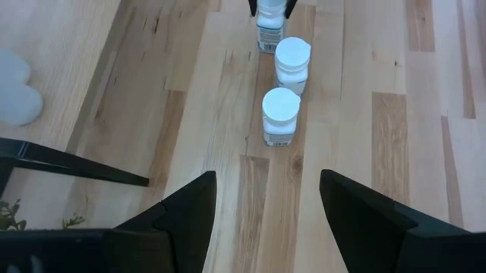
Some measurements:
Q: To land on the white labelled bottle at [270, 15], should the chunky white bottle at [281, 105] move up or down on screen?
A: Up.
Q: Is the gripper to the left or right of the chunky white bottle at [281, 105] in the image?
A: Left.
Q: Please indicate whether the white labelled bottle at [270, 15] is to the right or left of the gripper jaws in the image.
A: Right.
Q: If the gripper moves 7 cm straight forward, do its fingertips overshoot the position level with the chunky white bottle at [281, 105]? (yes/no)
A: No.
